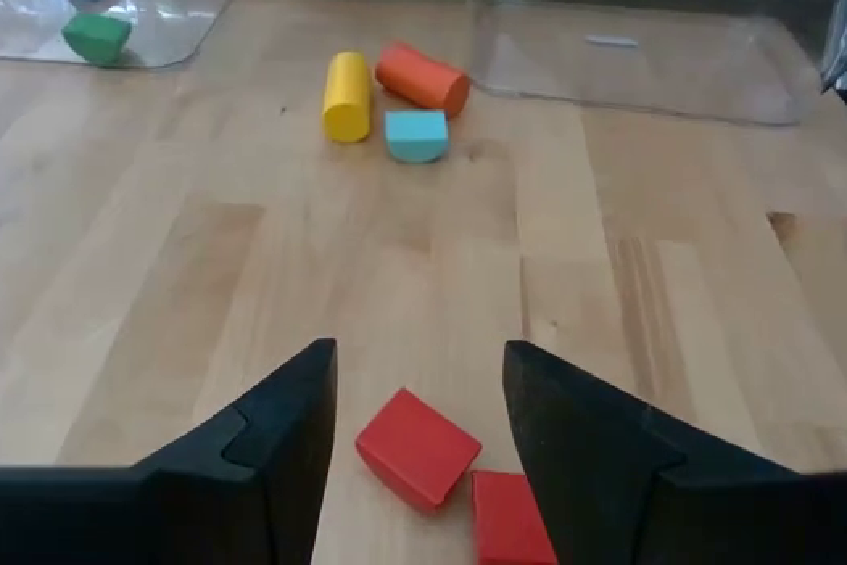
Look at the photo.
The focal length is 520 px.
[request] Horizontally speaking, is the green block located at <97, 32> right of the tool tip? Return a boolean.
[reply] false
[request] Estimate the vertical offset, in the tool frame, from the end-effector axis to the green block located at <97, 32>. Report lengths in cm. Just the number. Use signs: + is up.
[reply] 9.6
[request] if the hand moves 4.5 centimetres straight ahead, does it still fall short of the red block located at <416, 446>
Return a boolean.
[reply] true
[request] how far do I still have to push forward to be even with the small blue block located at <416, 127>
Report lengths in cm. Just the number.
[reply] 22.7
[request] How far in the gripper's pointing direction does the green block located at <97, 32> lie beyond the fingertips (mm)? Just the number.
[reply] 314
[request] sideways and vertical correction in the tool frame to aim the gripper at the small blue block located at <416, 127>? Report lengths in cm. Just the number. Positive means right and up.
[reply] (1.6, 3.4)
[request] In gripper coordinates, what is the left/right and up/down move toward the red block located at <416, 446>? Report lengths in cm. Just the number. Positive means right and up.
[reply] (0.6, -6.6)
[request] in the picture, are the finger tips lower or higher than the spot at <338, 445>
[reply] higher
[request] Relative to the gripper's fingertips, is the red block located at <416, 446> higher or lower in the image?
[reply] lower
